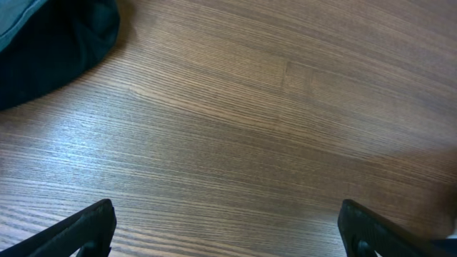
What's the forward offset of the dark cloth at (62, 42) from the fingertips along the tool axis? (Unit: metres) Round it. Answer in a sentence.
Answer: In the gripper's forward direction, the gap from the tips to the dark cloth at (62, 42) measures 0.15 metres.
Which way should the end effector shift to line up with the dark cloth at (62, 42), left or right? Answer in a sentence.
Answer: To grasp the dark cloth at (62, 42), the jaws have to slide left.
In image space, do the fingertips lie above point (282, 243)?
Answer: Yes.
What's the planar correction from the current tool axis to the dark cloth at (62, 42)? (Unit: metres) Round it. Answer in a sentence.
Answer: The alignment correction needed for the dark cloth at (62, 42) in the gripper's own frame is 0.15 metres left and 0.05 metres up.
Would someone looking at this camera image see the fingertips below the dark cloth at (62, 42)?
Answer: Yes.
